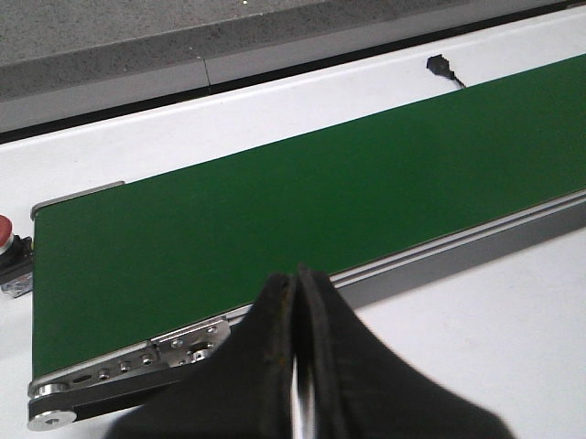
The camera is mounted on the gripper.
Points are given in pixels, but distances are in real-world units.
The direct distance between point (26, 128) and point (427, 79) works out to 494 mm.
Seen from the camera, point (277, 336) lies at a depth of 81 mm.
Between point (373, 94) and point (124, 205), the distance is 330 mm.
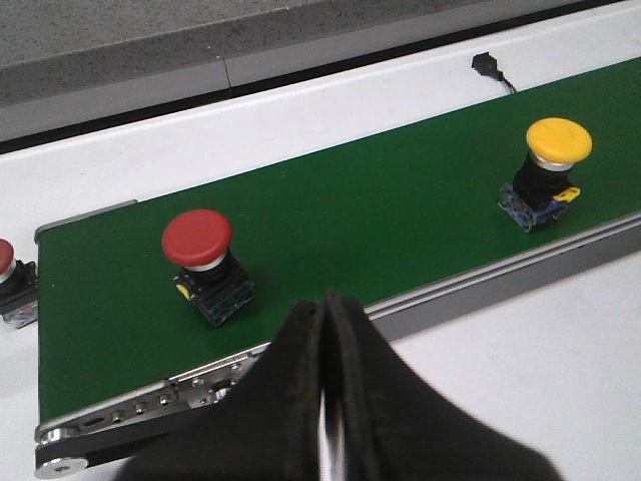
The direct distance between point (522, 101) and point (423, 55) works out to 194 mm.
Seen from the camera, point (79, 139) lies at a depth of 531 mm.
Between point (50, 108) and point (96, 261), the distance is 242 mm.
